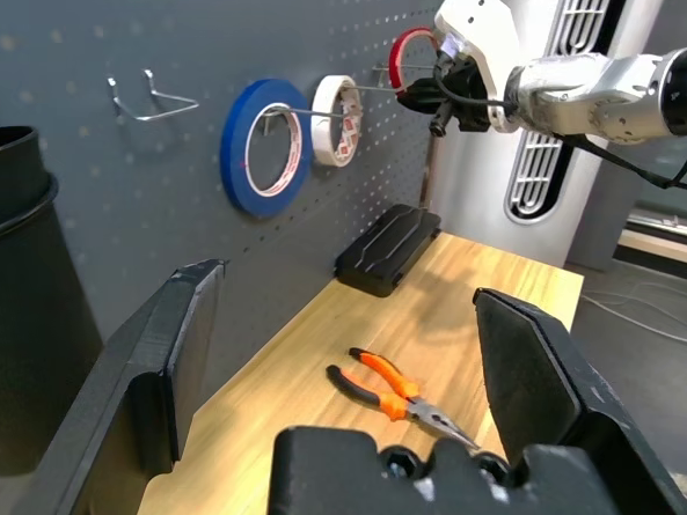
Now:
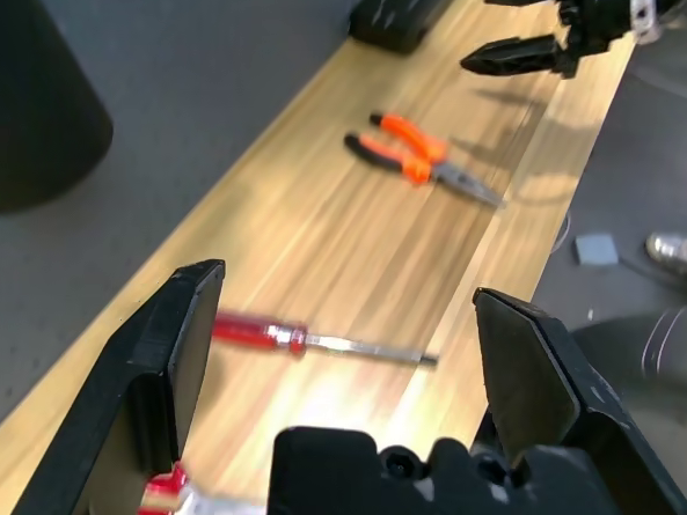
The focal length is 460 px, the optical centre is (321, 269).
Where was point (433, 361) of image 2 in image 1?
out of view
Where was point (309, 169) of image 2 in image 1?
[293, 396]
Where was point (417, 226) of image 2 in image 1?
hidden
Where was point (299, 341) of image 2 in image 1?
out of view
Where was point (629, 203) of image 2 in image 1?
hidden
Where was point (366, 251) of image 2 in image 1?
hidden
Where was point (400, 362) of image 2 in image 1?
out of view
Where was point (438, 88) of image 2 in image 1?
[412, 328]
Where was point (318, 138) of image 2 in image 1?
[303, 366]
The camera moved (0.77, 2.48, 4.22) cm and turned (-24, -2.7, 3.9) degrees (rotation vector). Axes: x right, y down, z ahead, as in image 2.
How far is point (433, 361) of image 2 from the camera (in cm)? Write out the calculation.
Match in image 1: out of view, so can't triangulate
Depth by eye ≈ 32.7 cm
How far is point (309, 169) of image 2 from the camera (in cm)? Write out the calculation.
Match in image 1: (293, 396)
Lens distortion: small
Without the rotation = (293, 396) rotated by (24, 2.7, -3.9) degrees = (317, 201)
Shift in y = 201 − 169 = 32 px
Pixels from centre = 201 − 269 = -68 px
Depth = (focal length × move down − pixels from centre × move ahead) ÷ shift = (460 × 2.48 − (-68) × 4.22) ÷ 32 = (1140.8 − (-286.96)) ÷ 32 = 1427.76 ÷ 32 = 44.6 cm
